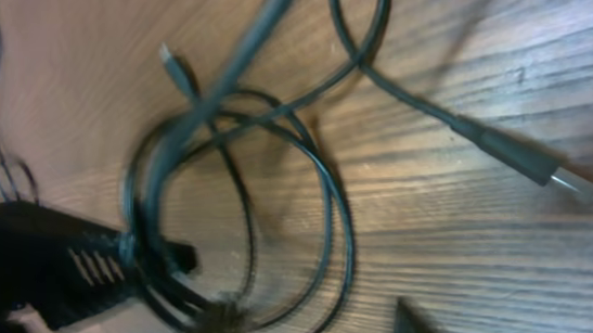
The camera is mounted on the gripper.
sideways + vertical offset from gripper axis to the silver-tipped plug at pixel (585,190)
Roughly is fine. The gripper should go 9 cm right and 2 cm up.
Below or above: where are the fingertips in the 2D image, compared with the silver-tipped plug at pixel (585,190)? In the 2D image, the fingertips are below the silver-tipped plug at pixel (585,190).
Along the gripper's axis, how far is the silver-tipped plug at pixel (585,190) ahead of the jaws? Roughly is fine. Something like 3 cm.
